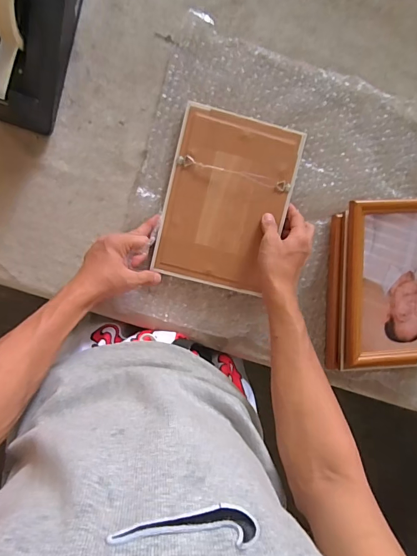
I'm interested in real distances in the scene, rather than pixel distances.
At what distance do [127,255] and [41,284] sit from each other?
0.471ft

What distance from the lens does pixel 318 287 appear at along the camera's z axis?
0.572 m

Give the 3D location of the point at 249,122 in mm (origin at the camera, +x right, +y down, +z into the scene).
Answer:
(55, -209, 535)

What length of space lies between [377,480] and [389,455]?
0.480 feet

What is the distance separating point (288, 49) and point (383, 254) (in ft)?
1.005

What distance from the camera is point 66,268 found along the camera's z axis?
54.0 centimetres

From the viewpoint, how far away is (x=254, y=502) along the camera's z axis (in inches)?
8.80

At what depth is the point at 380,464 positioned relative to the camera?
1.869 meters

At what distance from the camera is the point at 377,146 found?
0.563 meters

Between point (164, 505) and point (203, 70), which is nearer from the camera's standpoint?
point (164, 505)

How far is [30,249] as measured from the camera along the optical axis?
1.737ft

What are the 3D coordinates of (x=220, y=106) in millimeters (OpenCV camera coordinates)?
(16, -232, 543)

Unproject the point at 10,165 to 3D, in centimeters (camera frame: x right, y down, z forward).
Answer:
(-26.3, -14.8, 52.5)

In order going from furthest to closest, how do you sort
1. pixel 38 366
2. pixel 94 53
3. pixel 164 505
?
1. pixel 94 53
2. pixel 38 366
3. pixel 164 505

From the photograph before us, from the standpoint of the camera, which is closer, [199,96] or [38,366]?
[38,366]

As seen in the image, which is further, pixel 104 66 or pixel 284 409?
pixel 104 66

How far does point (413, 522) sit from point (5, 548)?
2.176 m

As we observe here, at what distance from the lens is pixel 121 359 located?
441 millimetres

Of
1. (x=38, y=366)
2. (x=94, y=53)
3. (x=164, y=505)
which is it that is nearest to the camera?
(x=164, y=505)

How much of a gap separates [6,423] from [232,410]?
8.66 inches

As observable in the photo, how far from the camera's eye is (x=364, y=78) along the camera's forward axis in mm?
557

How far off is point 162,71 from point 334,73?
0.776ft

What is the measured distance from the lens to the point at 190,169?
20.89 inches
